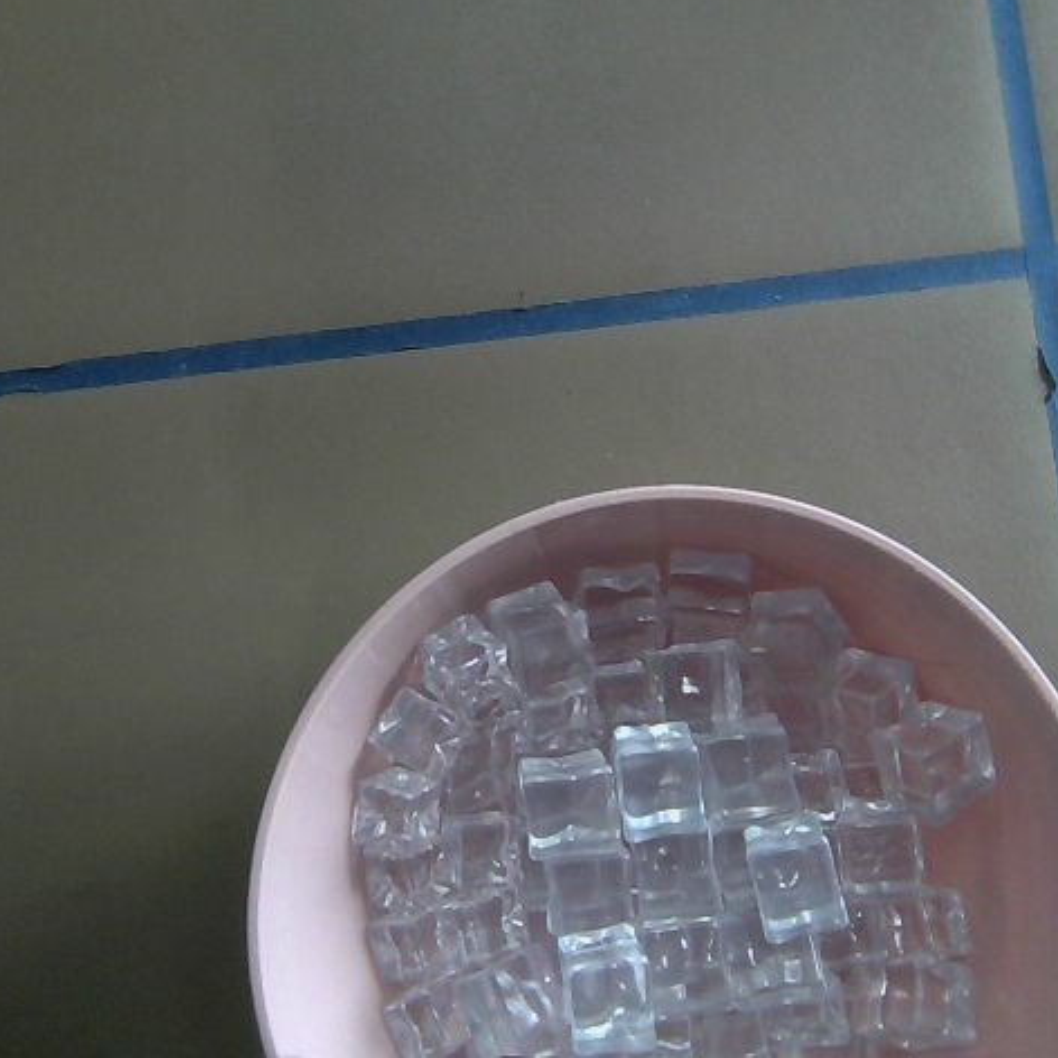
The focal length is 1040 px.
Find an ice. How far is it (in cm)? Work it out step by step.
Pixel: (938, 765)
Edges: (889, 790), (985, 729)
Size in the image = sqrt((985 - 889)^2 + (790 - 729)^2) = 114 px
Physical size: about 3.1 cm
Distance = focal length * physical size / size in the image = 1040 * 3.1 / 114 = 28.3 cm
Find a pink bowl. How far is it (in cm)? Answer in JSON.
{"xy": [1032, 857], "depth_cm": 26.5}
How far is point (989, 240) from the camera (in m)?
0.347
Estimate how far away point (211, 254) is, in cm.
35.8
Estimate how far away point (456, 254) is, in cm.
35.4
